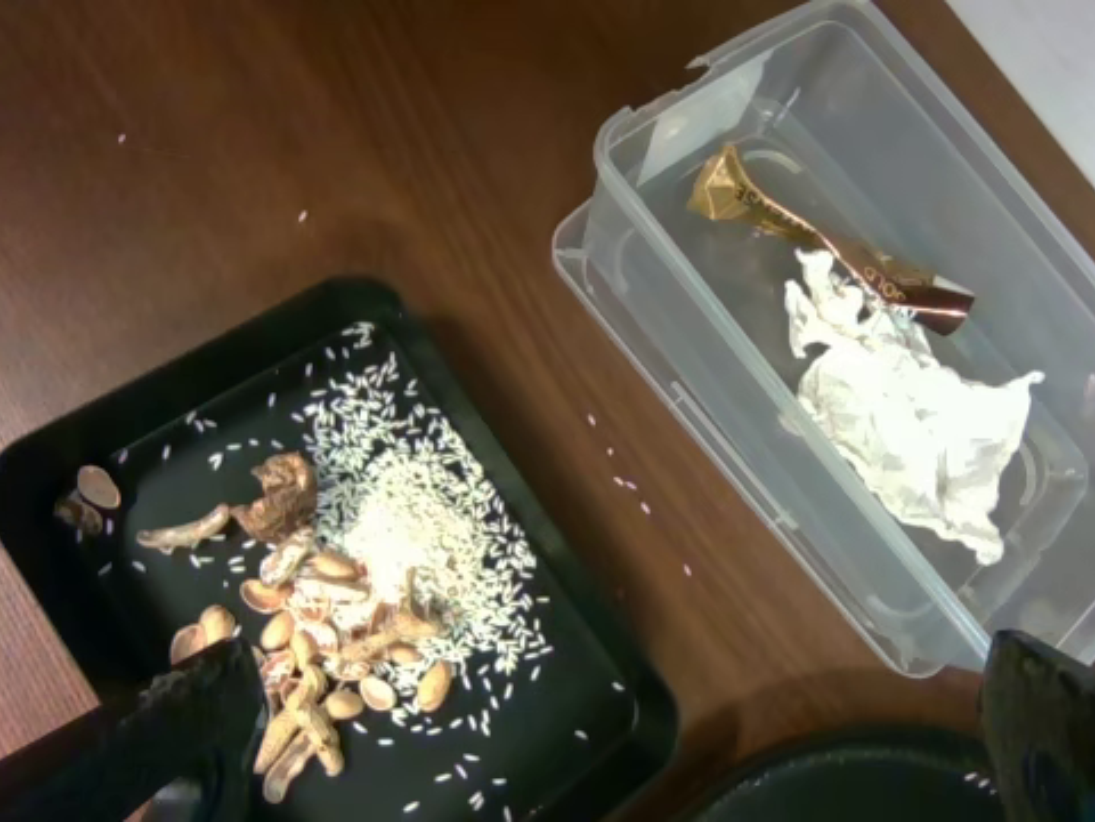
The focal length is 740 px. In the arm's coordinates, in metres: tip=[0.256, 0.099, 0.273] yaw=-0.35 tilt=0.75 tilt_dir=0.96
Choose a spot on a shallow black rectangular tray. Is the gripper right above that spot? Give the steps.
Shallow black rectangular tray: pixel (117, 606)
Spot straight below the gripper: (488, 631)
Gap right in the picture ≈ -0.164 m
Gap up in the picture ≈ 0.008 m
Picture right, in the arm's axes = (cos(yaw), sin(yaw)) = (cos(-0.35), sin(-0.35)) = (0.939, -0.343)
Picture up, in the arm's axes = (-sin(yaw), cos(yaw)) = (0.343, 0.939)
Move = gap right * picture right + gap up * picture up = -0.164 * (0.939, -0.343) + 0.008 * (0.343, 0.939) = (-0.151, 0.064) m
Goal = tip + move = (0.256, 0.099) + (-0.151, 0.064) = (0.105, 0.163) m
Length of the move = sqrt((-0.151)^2 + 0.064^2) = 0.164 m
Lined up (within 0.02 m)? 0.164 >= 0.02, so no
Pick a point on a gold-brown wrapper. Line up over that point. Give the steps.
Gold-brown wrapper: pixel (726, 197)
Spot straight below the gripper: (488, 631)
Gap right in the picture ≈ 0.118 m
Gap up in the picture ≈ 0.239 m
Picture right, in the arm's axes = (cos(yaw), sin(yaw)) = (cos(-0.35), sin(-0.35)) = (0.939, -0.343)
Picture up, in the arm's axes = (-sin(yaw), cos(yaw)) = (0.343, 0.939)
Move = gap right * picture right + gap up * picture up = 0.118 * (0.939, -0.343) + 0.239 * (0.343, 0.939) = (0.193, 0.184) m
Goal = tip + move = (0.256, 0.099) + (0.193, 0.184) = (0.449, 0.283) m
Length of the move = sqrt(0.193^2 + 0.184^2) = 0.267 m
Already lined up (within 0.02 m)? 0.267 >= 0.02, so no
